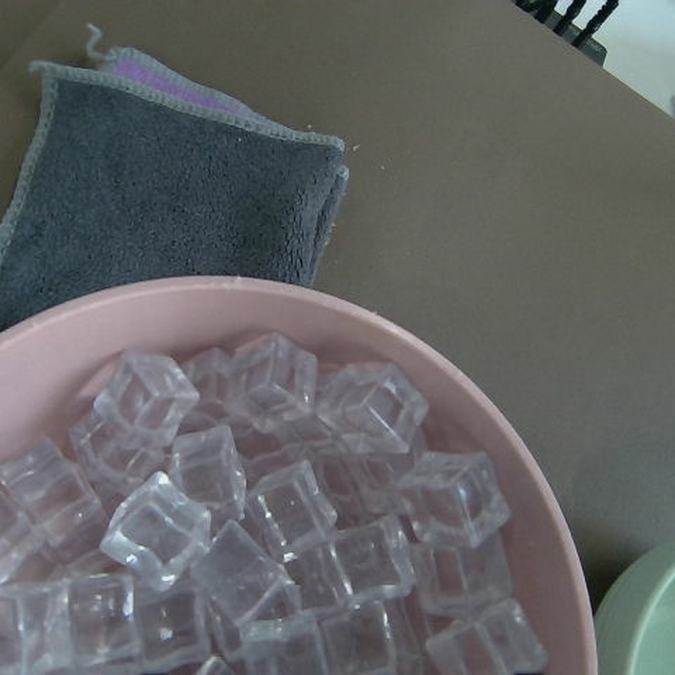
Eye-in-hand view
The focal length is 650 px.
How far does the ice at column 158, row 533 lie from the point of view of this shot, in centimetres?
20.3
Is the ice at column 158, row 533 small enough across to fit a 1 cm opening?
No.
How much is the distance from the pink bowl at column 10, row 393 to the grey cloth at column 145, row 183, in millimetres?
120
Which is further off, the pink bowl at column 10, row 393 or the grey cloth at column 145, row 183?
grey cloth
